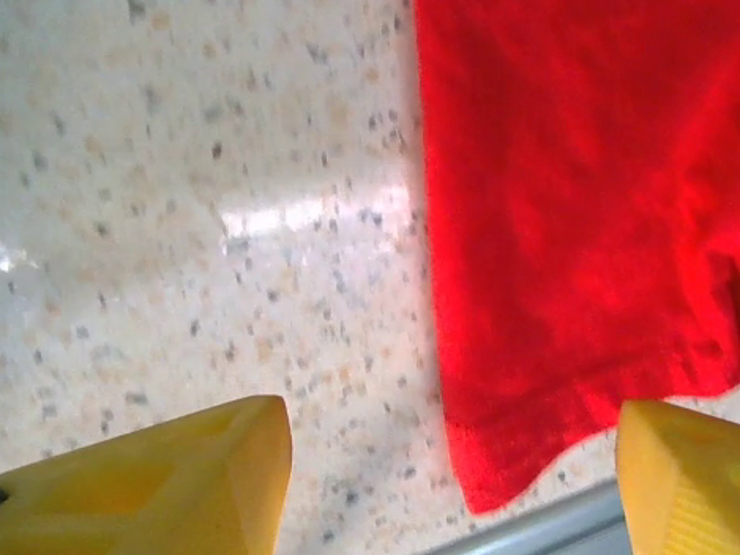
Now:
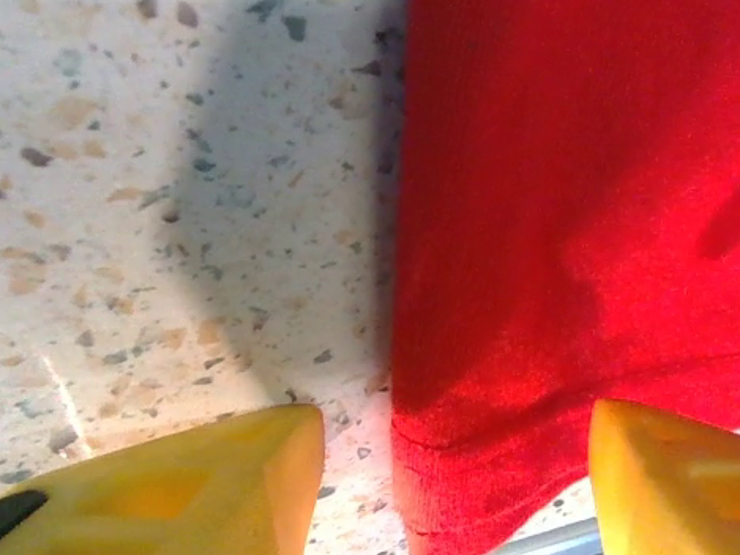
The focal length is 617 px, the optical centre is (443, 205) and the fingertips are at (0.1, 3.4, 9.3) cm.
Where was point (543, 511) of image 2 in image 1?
[547, 473]
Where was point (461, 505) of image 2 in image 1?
[491, 462]
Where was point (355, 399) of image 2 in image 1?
[422, 405]
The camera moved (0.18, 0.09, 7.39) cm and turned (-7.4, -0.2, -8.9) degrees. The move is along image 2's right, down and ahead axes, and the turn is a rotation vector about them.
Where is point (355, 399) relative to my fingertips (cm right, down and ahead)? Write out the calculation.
Match in image 1: (422, 405)
Lens distortion: small
With the camera's turn undone = (422, 405) rotated by (7.4, 0.2, 8.9) degrees = (401, 315)
Shift in y = 315 − 399 = -84 px
Pixels from centre = 315 − 205 = 110 px
Depth = (focal length × move down − pixels from centre × move ahead) ÷ shift = (617 × 0.09 − 110 × 7.39) ÷ (-84) = (55.53 − 812.9) ÷ (-84) = -757.37 ÷ (-84) = 9.0 cm
Right of the camera = (x − centre x) × depth ÷ focal length = (355 − 443) × 9.0 ÷ 617 = -1.3 cm
Down from the camera = (y − centre y) × depth ÷ focal length = (399 − 205) × 9.0 ÷ 617 = 2.8 cm
Offset = (right, down, depth) − fingertips = (-1.3, 2.8, 9.0) − (0.1, 3.4, 9.3) = (-1.4, -0.6, -0.3) cm
If I closed now, would that point be between the fingertips? yes
